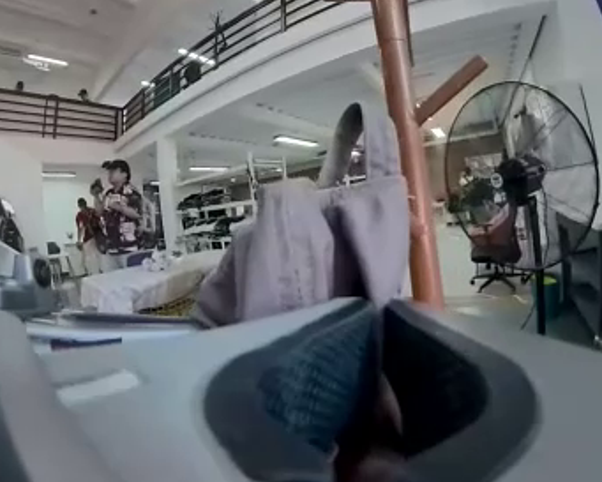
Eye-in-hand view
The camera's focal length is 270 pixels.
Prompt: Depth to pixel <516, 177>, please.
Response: ~763 millimeters

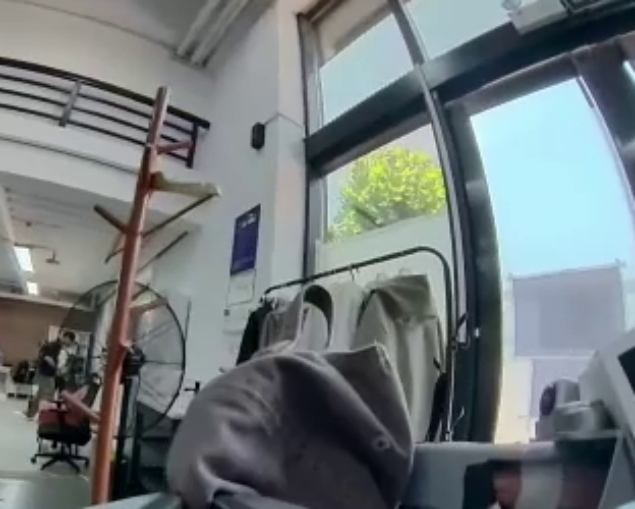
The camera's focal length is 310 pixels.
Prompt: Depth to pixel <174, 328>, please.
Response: ~1183 millimeters

